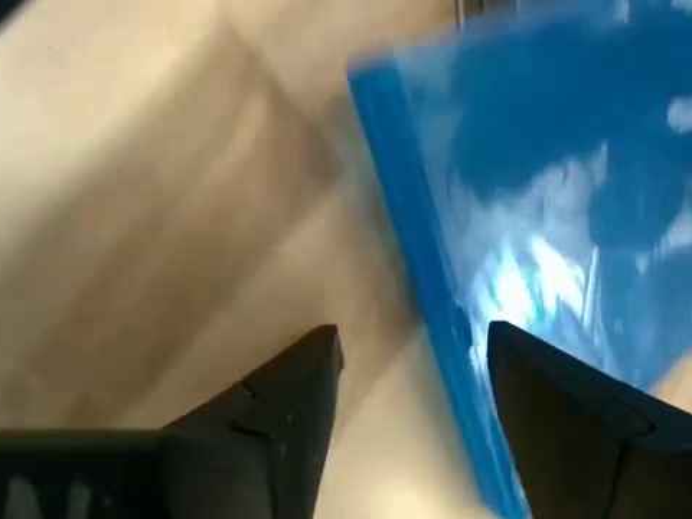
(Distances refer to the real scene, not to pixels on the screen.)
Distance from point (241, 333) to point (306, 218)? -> 0.029 m
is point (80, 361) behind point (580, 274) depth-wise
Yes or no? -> No
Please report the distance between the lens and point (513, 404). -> 0.087 m
